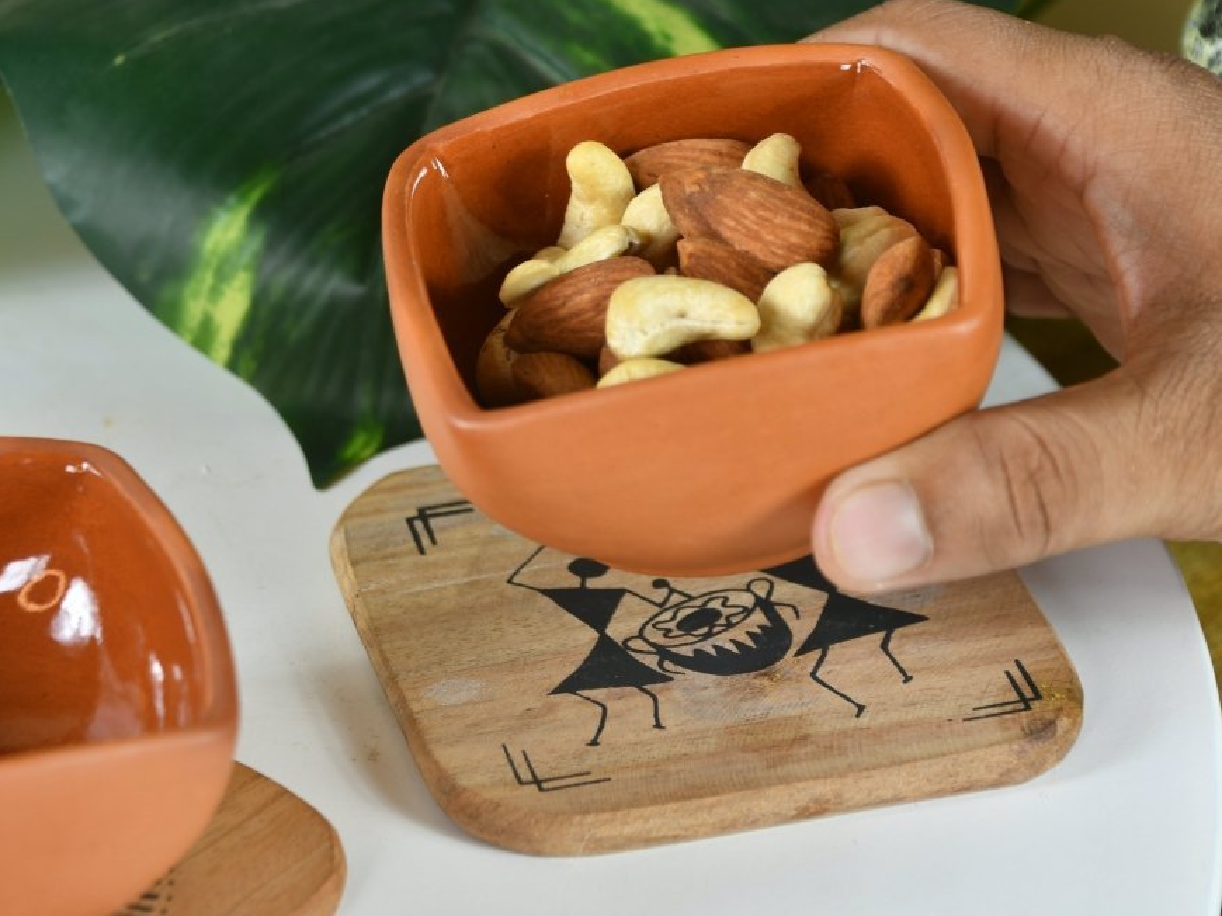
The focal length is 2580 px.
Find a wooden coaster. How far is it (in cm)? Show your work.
Position in the image: (681, 680)
Edges: (363, 639), (1076, 727)
Size in pixels = sqrt((1076 - 363)^2 + (727 - 639)^2) = 718 px
Physical size ≈ 10.0 cm
Depth = focal length * physical size / size in pixels = 2580 * 10.0 / 718 = 35.9 cm
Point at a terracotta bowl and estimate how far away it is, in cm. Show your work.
Position in the image: (714, 415)
Edges: (415, 394), (986, 217)
Size in pixels = sqrt((986 - 415)^2 + (394 - 217)^2) = 598 px
Physical size ≈ 7.6 cm
Depth = focal length * physical size / size in pixels = 2580 * 7.6 / 598 = 32.8 cm
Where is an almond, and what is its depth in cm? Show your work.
Position in the image: (750, 215)
Edges: (659, 186), (837, 242)
Size in pixels = sqrt((837 - 659)^2 + (242 - 186)^2) = 187 px
Physical size ≈ 2.5 cm
Depth = focal length * physical size / size in pixels = 2580 * 2.5 / 187 = 34.5 cm
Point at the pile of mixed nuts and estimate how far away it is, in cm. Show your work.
Position in the image: (700, 270)
Edges: (504, 304), (916, 229)
Size in pixels = sqrt((916 - 504)^2 + (304 - 229)^2) = 419 px
Physical size ≈ 5.5 cm
Depth = focal length * physical size / size in pixels = 2580 * 5.5 / 419 = 33.9 cm
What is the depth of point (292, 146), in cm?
42.7
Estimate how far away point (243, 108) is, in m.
0.429
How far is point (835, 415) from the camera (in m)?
0.318
